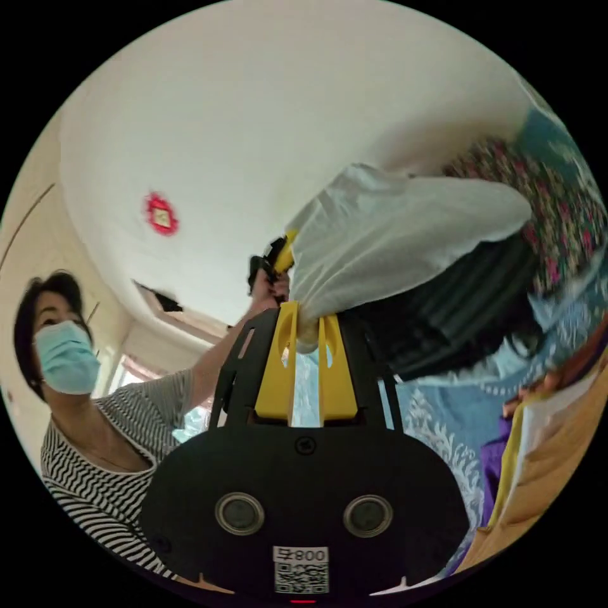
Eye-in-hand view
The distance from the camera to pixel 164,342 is 2.96 m.
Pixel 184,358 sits 3.02 m from the camera.
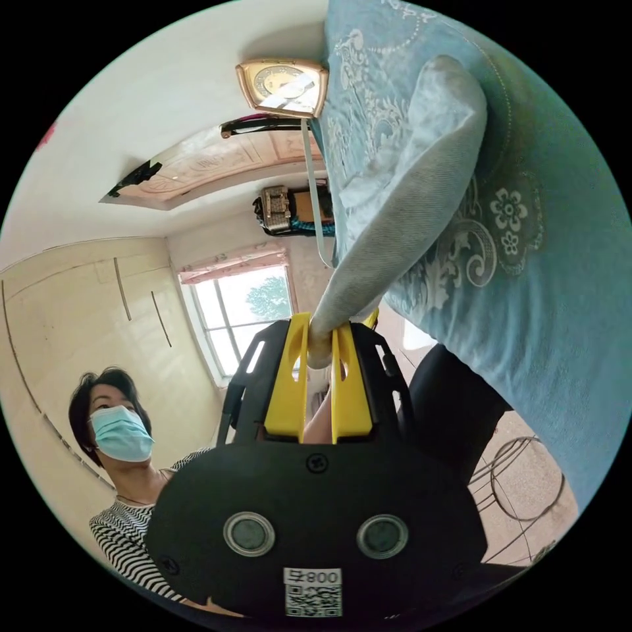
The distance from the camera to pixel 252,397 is 0.07 m.
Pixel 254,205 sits 2.02 m from the camera.
